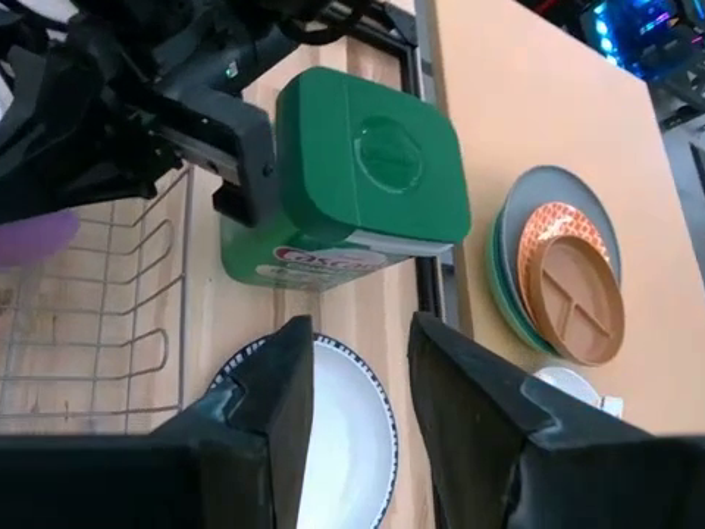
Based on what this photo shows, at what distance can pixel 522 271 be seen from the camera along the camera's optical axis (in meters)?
0.656

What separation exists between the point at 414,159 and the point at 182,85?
22.0 cm

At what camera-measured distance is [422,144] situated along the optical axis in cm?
39.5

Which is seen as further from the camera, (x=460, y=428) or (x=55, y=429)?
(x=55, y=429)

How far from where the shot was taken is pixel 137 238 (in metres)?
0.430

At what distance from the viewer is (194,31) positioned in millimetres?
212

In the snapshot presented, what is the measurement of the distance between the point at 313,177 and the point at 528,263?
0.436 m

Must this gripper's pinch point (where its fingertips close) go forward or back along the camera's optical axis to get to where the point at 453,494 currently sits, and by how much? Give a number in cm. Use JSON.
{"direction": "back", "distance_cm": 2.5}

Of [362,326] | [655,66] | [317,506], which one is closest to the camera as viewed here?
[317,506]

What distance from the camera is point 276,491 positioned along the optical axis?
0.063 metres

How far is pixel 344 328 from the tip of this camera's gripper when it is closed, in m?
0.427

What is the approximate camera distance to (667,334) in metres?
0.955

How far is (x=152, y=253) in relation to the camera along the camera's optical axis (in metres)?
0.434

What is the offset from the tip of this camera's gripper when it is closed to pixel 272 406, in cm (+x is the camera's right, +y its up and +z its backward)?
(-1.2, -0.1, 4.6)

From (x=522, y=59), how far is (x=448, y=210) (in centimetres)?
76.9

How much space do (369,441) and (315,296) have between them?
161 millimetres

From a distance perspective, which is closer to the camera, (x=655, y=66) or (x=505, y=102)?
(x=505, y=102)

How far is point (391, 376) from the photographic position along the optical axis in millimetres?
550

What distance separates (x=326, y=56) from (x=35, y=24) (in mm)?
482

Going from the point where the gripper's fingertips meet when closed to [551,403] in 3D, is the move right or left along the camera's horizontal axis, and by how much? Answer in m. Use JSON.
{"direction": "right", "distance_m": 0.026}

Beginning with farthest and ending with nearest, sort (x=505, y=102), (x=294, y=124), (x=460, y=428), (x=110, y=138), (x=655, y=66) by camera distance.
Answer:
1. (x=655, y=66)
2. (x=505, y=102)
3. (x=294, y=124)
4. (x=110, y=138)
5. (x=460, y=428)

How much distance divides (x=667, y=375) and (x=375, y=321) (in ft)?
2.161

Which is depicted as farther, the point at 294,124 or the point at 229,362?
the point at 229,362

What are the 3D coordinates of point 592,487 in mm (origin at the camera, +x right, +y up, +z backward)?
(24, -22, -49)

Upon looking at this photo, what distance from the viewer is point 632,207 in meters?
1.051

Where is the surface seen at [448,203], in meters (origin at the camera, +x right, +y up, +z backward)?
(0.076, 0.049, -0.390)

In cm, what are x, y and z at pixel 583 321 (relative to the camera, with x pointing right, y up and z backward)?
(32.7, -8.0, -70.3)
